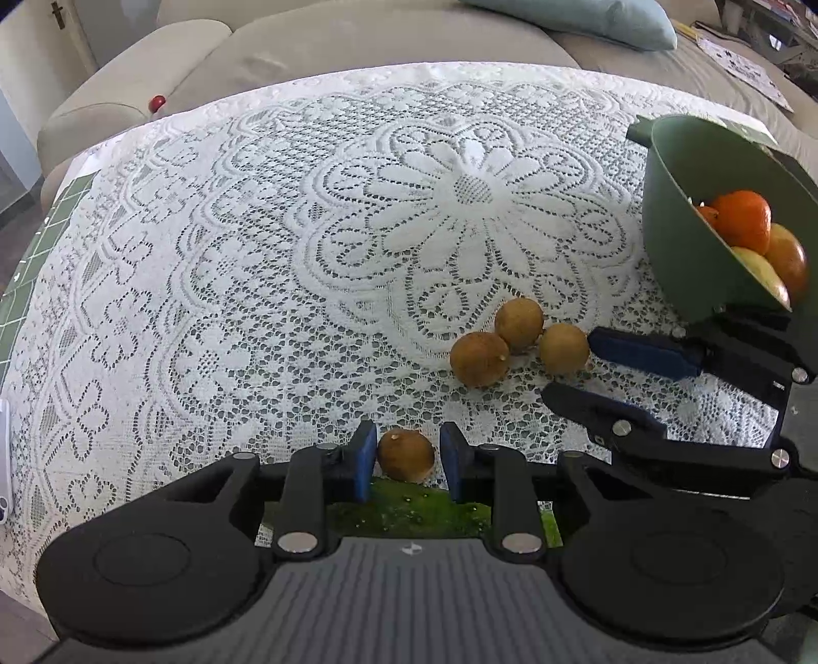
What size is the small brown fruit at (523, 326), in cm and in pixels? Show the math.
Actual size ≈ 2.4 cm
Endpoints: (504, 303), (536, 340)
Apparent size = √((536 - 504)² + (340 - 303)²) = 49 px
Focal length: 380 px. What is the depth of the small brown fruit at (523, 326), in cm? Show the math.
Depth = focal length × actual size / apparent size = 380 × 2.4 / 49 = 18.6 cm
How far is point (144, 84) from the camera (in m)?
0.468
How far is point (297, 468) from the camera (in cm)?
8.9
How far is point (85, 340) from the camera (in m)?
0.215
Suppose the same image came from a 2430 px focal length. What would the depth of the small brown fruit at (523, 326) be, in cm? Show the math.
Depth = focal length × actual size / apparent size = 2430 × 2.4 / 49 = 119.0 cm
